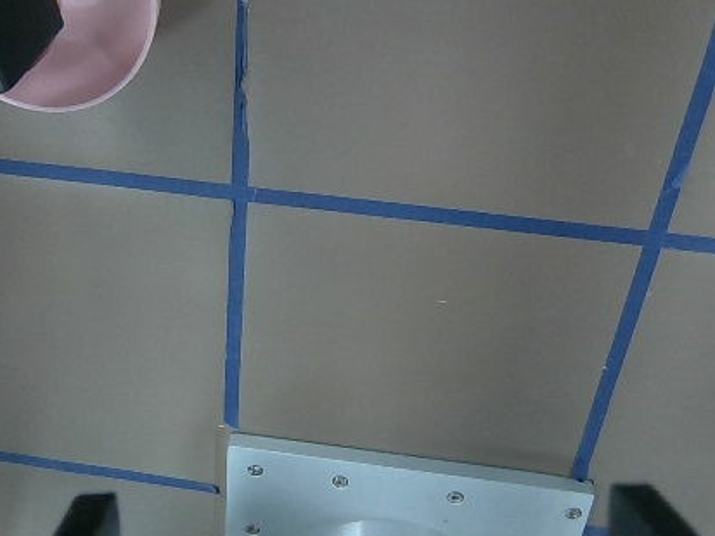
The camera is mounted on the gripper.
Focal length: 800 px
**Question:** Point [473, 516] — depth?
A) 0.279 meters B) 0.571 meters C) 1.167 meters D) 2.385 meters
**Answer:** B) 0.571 meters

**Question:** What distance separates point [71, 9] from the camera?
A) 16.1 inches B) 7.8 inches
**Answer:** A) 16.1 inches

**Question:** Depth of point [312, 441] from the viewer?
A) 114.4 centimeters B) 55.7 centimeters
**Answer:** B) 55.7 centimeters

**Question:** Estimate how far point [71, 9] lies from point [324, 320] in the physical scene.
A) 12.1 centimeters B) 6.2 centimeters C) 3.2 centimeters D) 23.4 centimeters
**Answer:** D) 23.4 centimeters

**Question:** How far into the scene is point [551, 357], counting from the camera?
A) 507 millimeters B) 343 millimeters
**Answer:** A) 507 millimeters

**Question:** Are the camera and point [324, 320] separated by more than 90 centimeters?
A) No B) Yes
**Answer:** A) No

